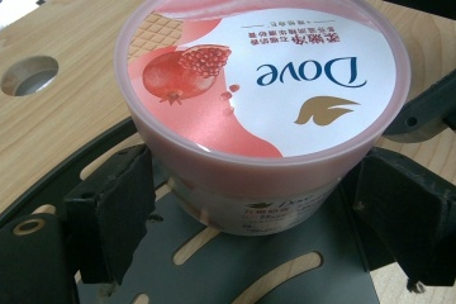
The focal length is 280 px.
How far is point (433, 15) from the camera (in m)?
0.252
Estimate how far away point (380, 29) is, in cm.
8.7
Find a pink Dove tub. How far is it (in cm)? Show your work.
Location: (265, 91)
Opposite edges: (133, 117), (394, 117)
Size in pixels = 394 - 133 = 261 px
Real size ≈ 6.9 cm
Depth = focal length * real size / size in pixels = 280 * 6.9 / 261 = 7.4 cm
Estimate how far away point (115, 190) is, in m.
0.072
